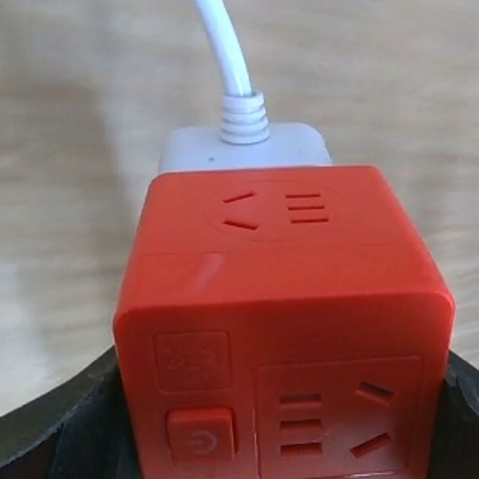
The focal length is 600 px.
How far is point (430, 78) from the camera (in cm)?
33.9
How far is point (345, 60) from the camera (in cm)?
30.0
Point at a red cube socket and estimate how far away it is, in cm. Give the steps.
Location: (286, 318)
Endpoints: (118, 354), (449, 340)
Span in pixels = √((449 - 118)² + (354 - 340)²) = 331 px
Actual span ≈ 5.7 cm
Distance = focal length × actual span / span in pixels = 600 × 5.7 / 331 = 10.3 cm
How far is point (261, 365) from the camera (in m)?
0.104
